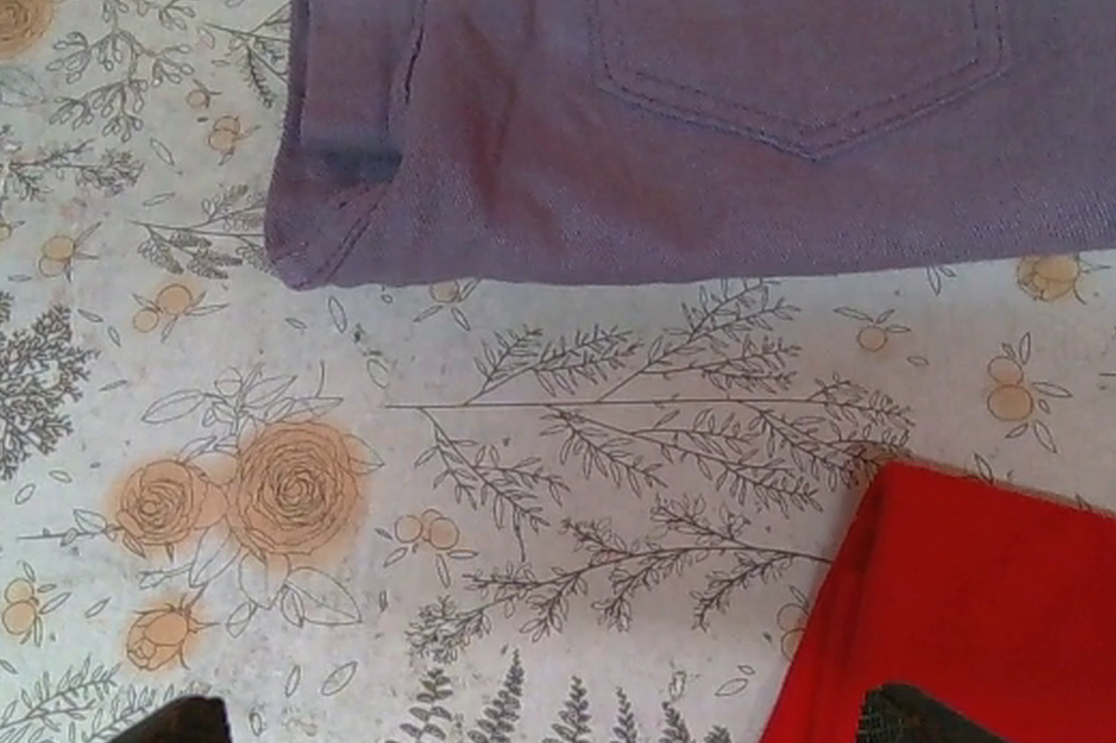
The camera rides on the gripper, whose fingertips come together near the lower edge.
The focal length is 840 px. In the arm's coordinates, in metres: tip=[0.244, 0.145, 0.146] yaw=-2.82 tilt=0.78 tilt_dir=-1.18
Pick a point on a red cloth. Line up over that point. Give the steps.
Red cloth: pixel (1018, 595)
Going straight down, the gripper lands at: (579, 724)
Offset right in the image ≈ 0.114 m
Offset up in the image ≈ 0.030 m
Image right, in the arm's axes = (cos(yaw), sin(yaw)) = (cos(-2.82), sin(-2.82)) = (-0.949, -0.316)
Image up, in the arm's axes = (-sin(yaw), cos(yaw)) = (0.316, -0.949)
Move = offset right × image right + offset up × image up = 0.114 × (-0.949, -0.316) + 0.030 × (0.316, -0.949) = (-0.099, -0.064) m
Goal = tip + move = (0.244, 0.145) + (-0.099, -0.064) = (0.145, 0.081) m
Length of the move = √((-0.099)² + (-0.064)²) = 0.118 m
Lined up already (within 0.02 m)? 0.118 ≥ 0.02, so no
